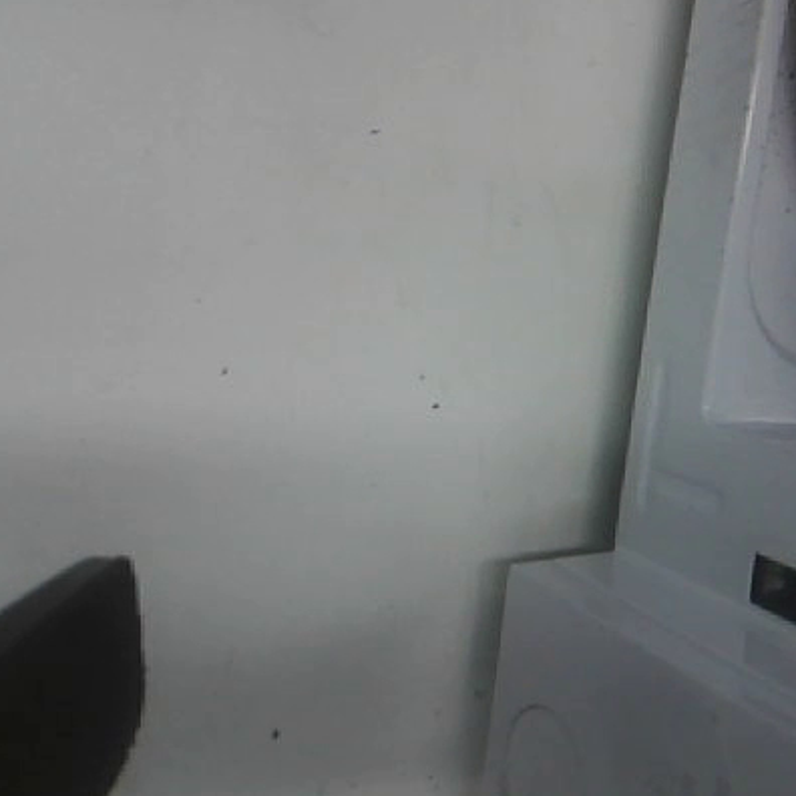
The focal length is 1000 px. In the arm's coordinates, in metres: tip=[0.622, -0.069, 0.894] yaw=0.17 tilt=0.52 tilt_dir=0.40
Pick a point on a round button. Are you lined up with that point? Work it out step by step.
Round button: pixel (543, 786)
Going straight down, the gripper lands at: (217, 365)
Gap right in the picture ≈ 0.061 m
Gap up in the picture ≈ -0.105 m
Picture right, in the arm's axes = (cos(yaw), sin(yaw)) = (cos(0.17), sin(0.17)) = (0.986, 0.169)
Picture up, in the arm's axes = (-sin(yaw), cos(yaw)) = (-0.169, 0.986)
Move = gap right · picture right + gap up · picture up = 0.061 · (0.986, 0.169) + (-0.105) · (-0.169, 0.986) = (0.078, -0.093) m
Target = tip + move = (0.622, -0.069) + (0.078, -0.093) = (0.700, -0.162) m
Length of the move = √(0.078² + (-0.093)²) = 0.121 m
Lined up (within 0.02 m)? 0.121 ≥ 0.02, so no
